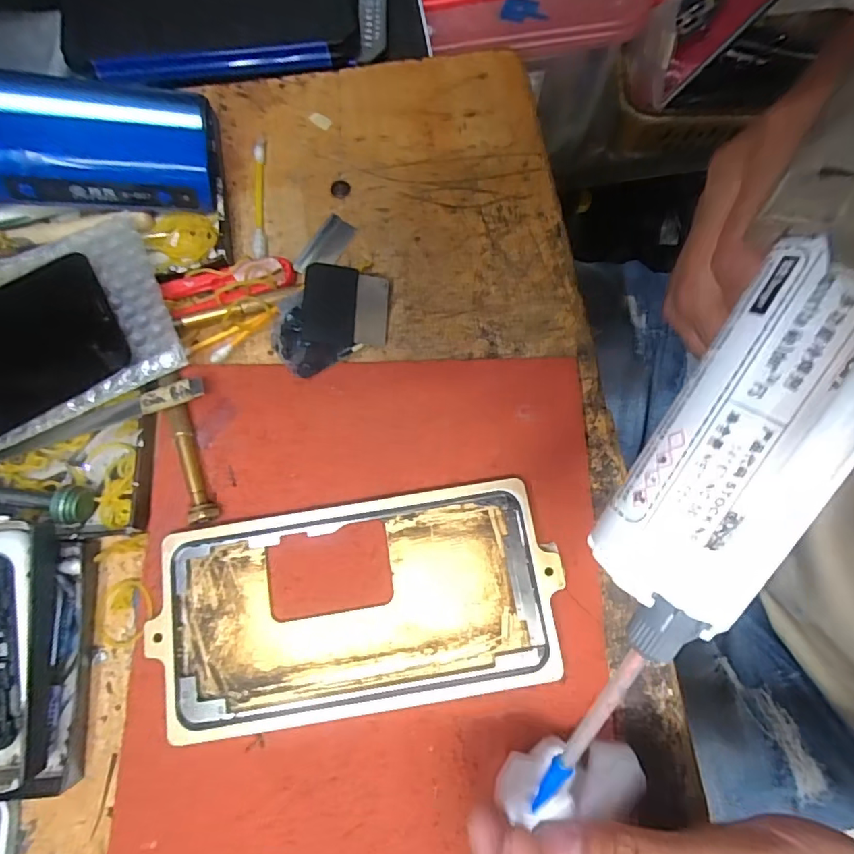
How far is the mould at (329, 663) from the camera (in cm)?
22.1
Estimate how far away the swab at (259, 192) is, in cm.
27.7
